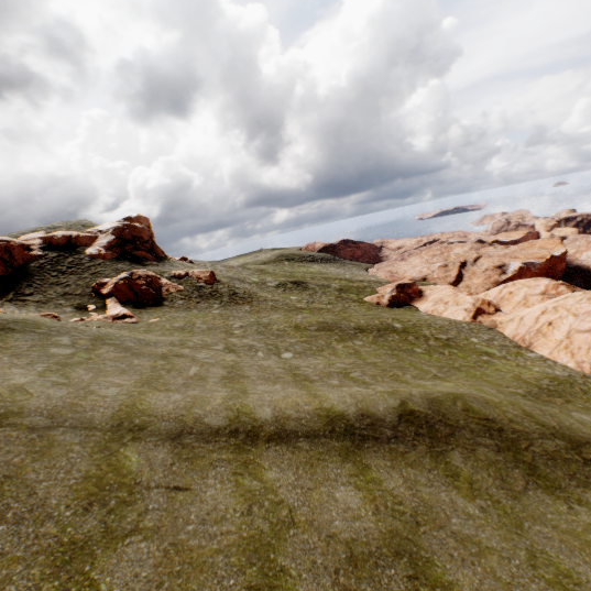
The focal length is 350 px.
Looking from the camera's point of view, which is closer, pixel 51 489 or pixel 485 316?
pixel 51 489

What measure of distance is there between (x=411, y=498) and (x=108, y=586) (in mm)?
7382

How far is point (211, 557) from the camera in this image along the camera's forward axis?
6.89m

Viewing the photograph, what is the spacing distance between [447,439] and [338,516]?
6035 millimetres

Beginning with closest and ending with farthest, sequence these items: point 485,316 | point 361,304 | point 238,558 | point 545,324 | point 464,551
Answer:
point 238,558
point 464,551
point 545,324
point 485,316
point 361,304

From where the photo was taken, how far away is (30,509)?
22.9 ft

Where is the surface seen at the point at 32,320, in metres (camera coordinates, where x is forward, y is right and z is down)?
(18.32, -13.51, 1.29)

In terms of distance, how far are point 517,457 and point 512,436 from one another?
3.92 feet

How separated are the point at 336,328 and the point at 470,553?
25.4 metres

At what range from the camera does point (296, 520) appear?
8.17 metres

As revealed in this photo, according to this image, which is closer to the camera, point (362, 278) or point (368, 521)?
point (368, 521)

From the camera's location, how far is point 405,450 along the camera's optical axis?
38.4 feet

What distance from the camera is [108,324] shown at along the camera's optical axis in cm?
2942

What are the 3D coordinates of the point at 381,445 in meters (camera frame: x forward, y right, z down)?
(11.69, 2.83, 4.90)

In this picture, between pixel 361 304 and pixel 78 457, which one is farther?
pixel 361 304

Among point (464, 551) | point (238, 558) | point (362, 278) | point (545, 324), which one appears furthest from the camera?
point (362, 278)

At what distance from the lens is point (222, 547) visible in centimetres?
714

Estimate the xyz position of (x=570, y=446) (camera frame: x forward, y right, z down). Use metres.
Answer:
(13.83, 10.76, 5.88)

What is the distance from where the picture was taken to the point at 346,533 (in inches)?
319

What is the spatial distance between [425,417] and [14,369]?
49.7 feet

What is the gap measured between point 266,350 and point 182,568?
62.2 ft

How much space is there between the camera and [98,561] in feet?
21.0

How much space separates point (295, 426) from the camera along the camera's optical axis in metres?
11.8
